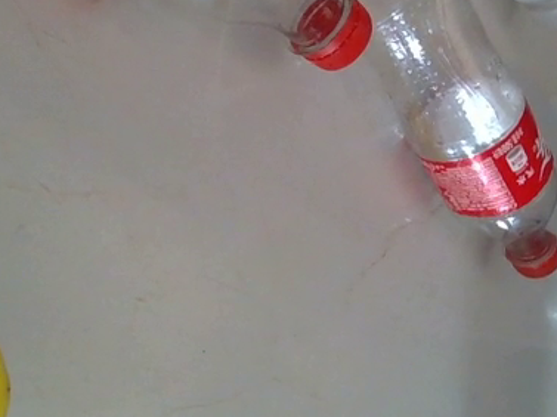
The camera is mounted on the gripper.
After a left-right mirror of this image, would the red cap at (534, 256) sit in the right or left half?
left
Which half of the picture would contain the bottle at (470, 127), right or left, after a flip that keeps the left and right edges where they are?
right
